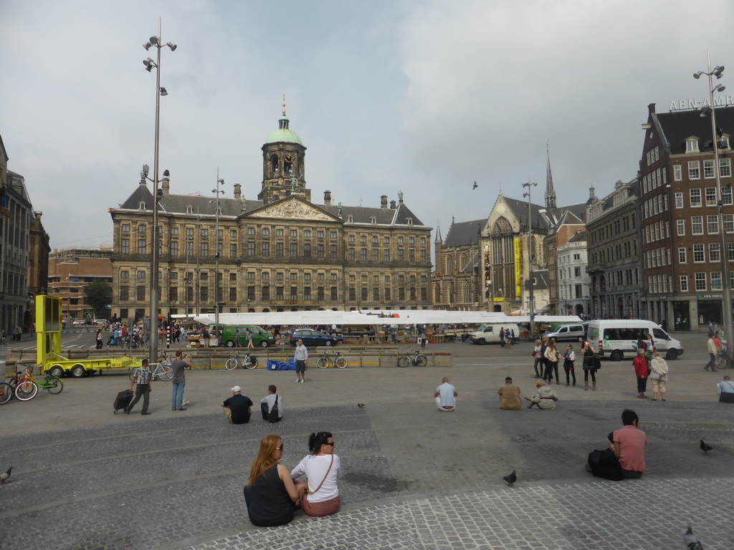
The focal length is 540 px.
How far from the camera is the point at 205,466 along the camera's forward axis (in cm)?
920

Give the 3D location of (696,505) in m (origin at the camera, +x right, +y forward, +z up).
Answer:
(4.31, 7.08, -3.02)

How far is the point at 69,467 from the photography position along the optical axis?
9266 millimetres

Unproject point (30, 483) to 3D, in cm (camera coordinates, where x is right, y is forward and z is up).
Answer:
(-522, 839, -324)

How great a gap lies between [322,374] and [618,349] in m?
15.6

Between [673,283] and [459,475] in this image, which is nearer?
[459,475]

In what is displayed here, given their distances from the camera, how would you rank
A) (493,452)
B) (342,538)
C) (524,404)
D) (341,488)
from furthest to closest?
(524,404)
(493,452)
(341,488)
(342,538)

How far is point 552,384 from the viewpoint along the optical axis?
1941 cm

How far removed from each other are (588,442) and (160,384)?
52.7 feet

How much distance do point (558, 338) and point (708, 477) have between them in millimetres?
35200

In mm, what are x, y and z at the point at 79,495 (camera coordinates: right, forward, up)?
(-4145, 7805, -3193)

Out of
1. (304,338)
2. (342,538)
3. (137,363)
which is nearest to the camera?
(342,538)

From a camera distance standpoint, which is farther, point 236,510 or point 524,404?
point 524,404

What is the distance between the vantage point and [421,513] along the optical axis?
22.8ft

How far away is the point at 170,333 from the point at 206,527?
43.4 m

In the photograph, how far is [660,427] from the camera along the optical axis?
1200cm

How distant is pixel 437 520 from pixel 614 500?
2592 mm

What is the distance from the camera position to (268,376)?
23.1 meters

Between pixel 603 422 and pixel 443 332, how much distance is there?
126 feet

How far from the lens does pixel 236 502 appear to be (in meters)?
7.46

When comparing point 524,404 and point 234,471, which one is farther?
point 524,404

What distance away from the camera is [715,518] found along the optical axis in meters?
6.62

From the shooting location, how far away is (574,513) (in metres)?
6.90
